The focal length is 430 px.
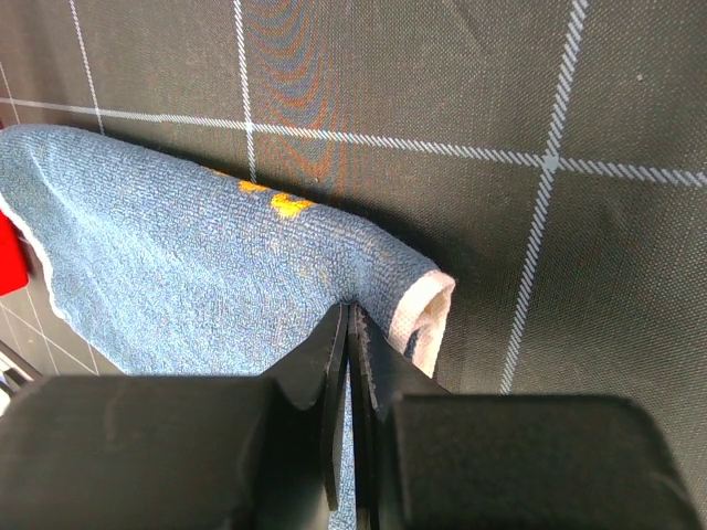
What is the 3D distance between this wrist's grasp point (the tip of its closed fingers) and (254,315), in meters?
0.043

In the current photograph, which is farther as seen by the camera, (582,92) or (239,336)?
(239,336)

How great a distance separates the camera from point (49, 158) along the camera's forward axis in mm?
211

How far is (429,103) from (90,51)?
17.6cm

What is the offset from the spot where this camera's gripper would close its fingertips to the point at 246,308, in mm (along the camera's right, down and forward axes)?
(-40, 0, 23)

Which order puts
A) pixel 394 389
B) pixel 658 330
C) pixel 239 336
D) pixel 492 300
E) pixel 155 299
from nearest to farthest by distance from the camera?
pixel 394 389, pixel 658 330, pixel 492 300, pixel 239 336, pixel 155 299

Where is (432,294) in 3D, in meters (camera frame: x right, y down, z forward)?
(0.021, 0.008, 0.115)

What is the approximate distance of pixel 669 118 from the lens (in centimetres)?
8.7

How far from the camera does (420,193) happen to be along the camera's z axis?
12.6 centimetres

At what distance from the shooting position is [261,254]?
151 millimetres

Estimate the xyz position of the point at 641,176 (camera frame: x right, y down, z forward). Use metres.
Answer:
(0.063, -0.019, 0.094)

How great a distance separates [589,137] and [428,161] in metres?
0.041

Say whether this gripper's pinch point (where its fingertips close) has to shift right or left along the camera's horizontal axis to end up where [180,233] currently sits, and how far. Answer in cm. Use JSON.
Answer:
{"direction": "left", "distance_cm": 6.7}

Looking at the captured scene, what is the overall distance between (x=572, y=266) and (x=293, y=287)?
0.286 feet

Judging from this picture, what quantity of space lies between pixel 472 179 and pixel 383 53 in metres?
0.042

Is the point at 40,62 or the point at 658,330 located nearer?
the point at 658,330

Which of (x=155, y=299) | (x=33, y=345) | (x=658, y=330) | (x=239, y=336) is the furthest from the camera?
(x=33, y=345)

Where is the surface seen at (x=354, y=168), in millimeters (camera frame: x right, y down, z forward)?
(0, -30, 137)

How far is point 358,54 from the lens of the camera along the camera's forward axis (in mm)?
122

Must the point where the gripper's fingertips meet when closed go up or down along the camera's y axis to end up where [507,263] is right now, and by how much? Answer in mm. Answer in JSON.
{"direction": "up", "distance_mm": 18}

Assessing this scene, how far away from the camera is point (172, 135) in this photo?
0.608 feet

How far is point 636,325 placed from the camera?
0.104 meters

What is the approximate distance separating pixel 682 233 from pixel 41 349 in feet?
1.745

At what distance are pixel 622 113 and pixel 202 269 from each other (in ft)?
0.495

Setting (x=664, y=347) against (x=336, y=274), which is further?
(x=336, y=274)

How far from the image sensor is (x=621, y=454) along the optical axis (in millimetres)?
31

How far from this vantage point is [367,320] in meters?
0.124
